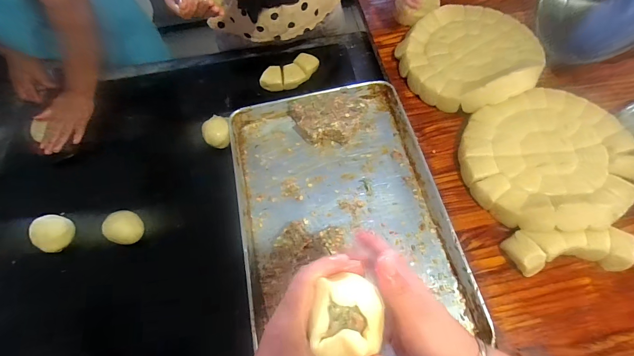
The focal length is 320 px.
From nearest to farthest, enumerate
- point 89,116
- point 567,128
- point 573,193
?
1. point 573,193
2. point 567,128
3. point 89,116

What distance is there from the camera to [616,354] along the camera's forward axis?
0.518m

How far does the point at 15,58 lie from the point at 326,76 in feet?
2.602

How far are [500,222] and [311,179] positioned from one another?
1.282ft

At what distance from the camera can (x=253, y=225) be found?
26.52 inches

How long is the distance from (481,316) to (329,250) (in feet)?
0.938

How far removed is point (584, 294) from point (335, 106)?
1.941ft

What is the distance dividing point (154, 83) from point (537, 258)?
3.077ft

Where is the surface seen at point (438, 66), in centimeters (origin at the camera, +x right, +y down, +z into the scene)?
(29.0, -26.4, 75.3)

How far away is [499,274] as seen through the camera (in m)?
0.580

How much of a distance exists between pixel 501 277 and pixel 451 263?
0.281 ft

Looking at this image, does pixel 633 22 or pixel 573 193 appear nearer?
pixel 573 193

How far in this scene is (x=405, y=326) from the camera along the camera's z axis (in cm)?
26.7

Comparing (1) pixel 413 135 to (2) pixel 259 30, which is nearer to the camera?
(1) pixel 413 135

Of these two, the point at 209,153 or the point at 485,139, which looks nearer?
the point at 485,139

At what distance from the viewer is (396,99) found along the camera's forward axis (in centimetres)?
75.8

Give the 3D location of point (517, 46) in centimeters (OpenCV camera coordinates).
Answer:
(47.1, -30.9, 74.6)

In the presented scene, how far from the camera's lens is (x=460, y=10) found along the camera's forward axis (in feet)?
2.679

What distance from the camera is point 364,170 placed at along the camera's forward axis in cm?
72.6

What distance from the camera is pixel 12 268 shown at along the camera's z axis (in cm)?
67.4

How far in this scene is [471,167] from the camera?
24.78 inches

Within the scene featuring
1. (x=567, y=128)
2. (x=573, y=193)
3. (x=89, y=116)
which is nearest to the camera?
(x=573, y=193)

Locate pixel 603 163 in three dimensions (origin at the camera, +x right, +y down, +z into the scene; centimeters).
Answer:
(56.3, -2.9, 62.3)
